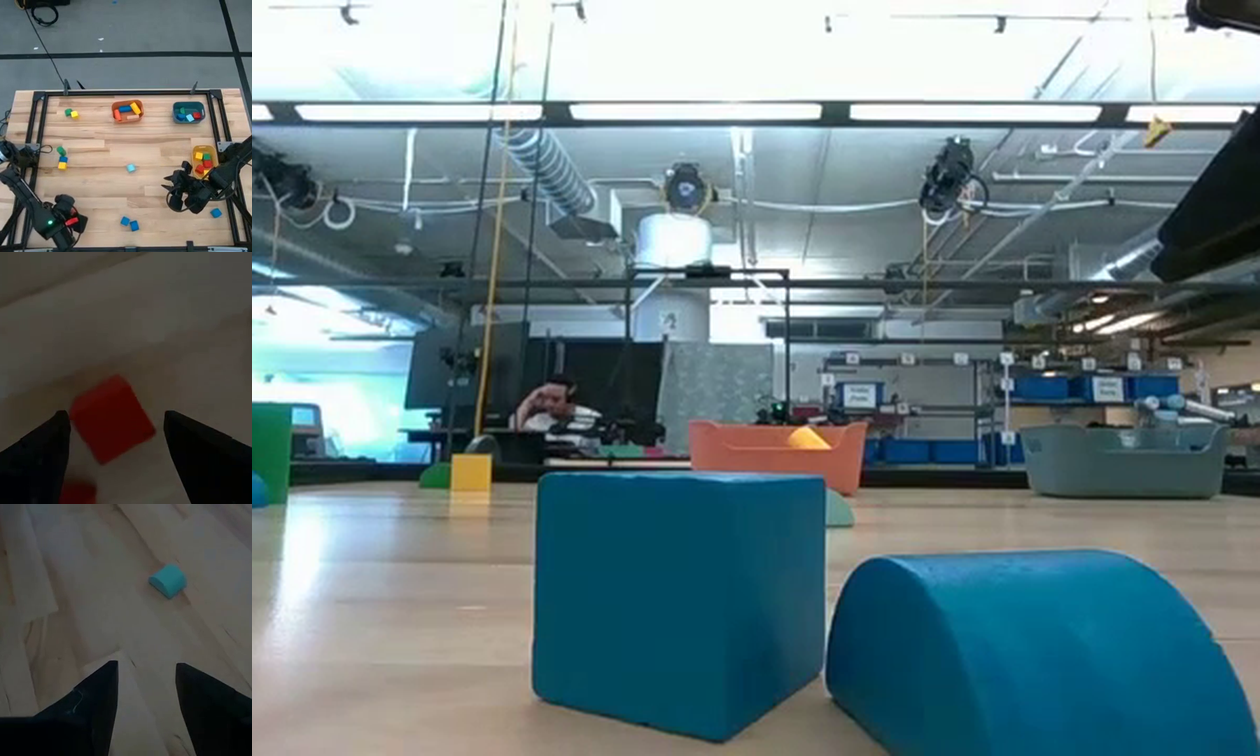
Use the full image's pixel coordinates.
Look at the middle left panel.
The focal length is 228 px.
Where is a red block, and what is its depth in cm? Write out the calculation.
Position in the image: (111, 418)
Edges: (80, 436), (138, 402)
Apparent span = sqrt((138 - 80)^2 + (436 - 402)^2) = 67 px
Real span: about 3.2 cm
Depth = focal length * real span / apparent span = 228 * 3.2 / 67 = 10.9 cm
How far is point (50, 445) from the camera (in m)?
0.073
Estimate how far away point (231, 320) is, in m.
0.123
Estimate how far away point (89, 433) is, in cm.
10.7
